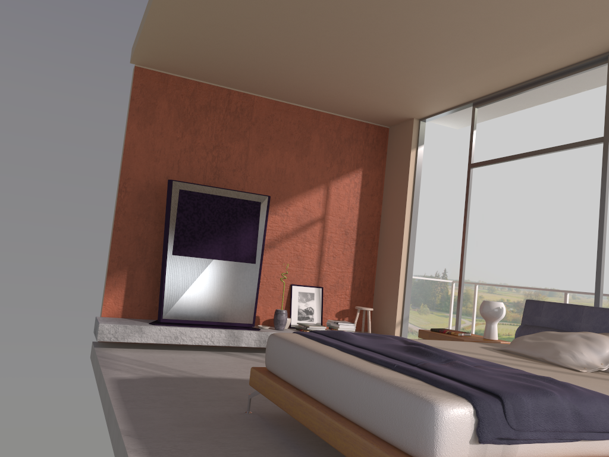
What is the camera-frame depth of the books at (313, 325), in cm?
650.3
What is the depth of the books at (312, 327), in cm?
649.7
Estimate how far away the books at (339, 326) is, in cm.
664.4
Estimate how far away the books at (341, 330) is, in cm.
662.1
